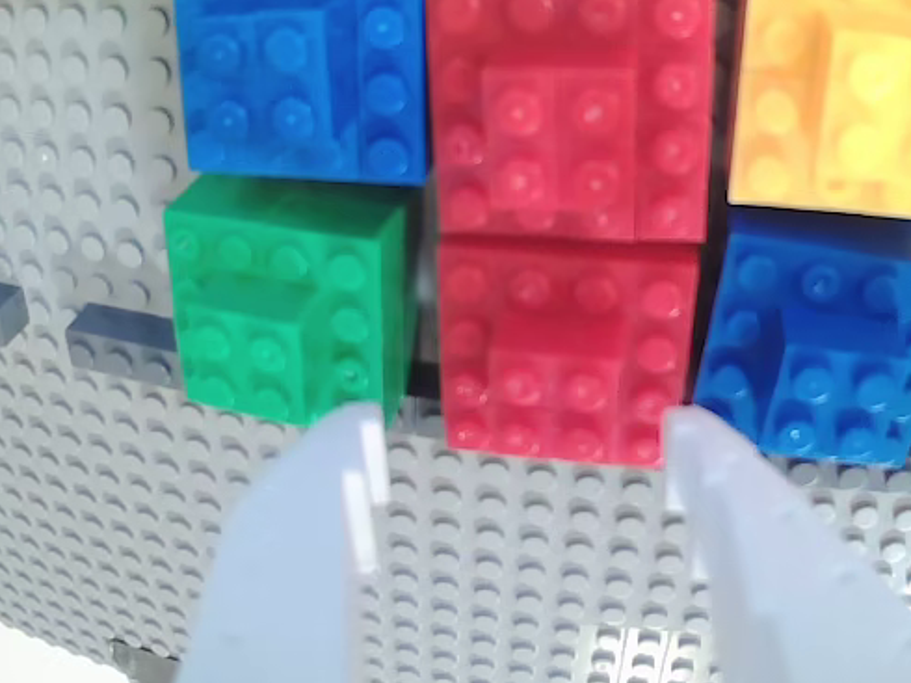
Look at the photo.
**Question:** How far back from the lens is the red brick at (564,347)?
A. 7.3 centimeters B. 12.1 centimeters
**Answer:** B.

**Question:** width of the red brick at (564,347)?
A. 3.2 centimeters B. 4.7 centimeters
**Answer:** A.

